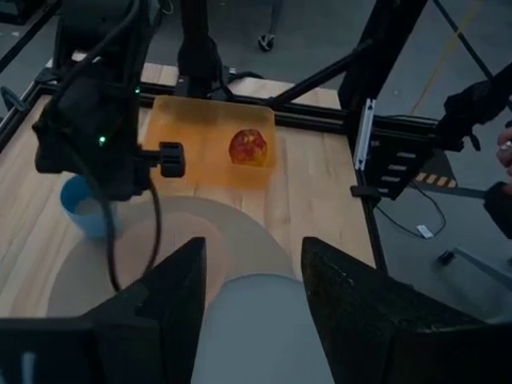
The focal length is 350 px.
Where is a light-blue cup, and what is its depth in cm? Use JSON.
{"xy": [74, 193], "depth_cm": 51.5}
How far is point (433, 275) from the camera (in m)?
1.575
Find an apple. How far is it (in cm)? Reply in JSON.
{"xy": [248, 150], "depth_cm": 64.0}
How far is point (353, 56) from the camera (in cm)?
67.7
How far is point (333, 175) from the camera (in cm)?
73.9
